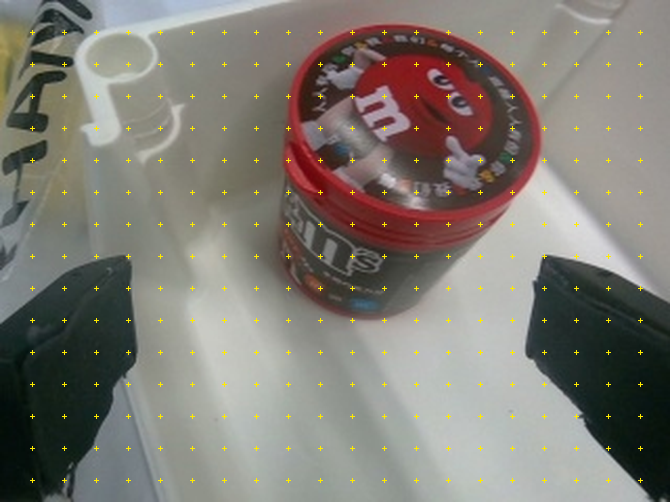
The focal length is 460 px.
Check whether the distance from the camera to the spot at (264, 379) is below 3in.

no

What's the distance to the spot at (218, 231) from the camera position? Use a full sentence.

The photo places the spot at (218, 231) at a depth of 7in.

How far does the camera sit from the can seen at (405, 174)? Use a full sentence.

The photo places the can seen at (405, 174) at a depth of 4in.

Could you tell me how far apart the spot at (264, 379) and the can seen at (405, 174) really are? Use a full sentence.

Between the spot at (264, 379) and the can seen at (405, 174), the distance is 3in.

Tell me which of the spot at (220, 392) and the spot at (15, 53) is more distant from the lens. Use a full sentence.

Checking the spot at (220, 392) against the spot at (15, 53), the farther from the camera turns out to be the spot at (15, 53).

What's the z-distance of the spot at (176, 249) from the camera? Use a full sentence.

The estimated depth of the spot at (176, 249) from the camera is 6in.

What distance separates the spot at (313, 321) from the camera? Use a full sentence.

The distance between the lens and the spot at (313, 321) is 6in.

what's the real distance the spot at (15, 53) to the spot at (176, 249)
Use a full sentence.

The straight-line distance between the spot at (15, 53) and the spot at (176, 249) is 5in.

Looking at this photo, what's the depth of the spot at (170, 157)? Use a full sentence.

The photo places the spot at (170, 157) at a depth of 5in.

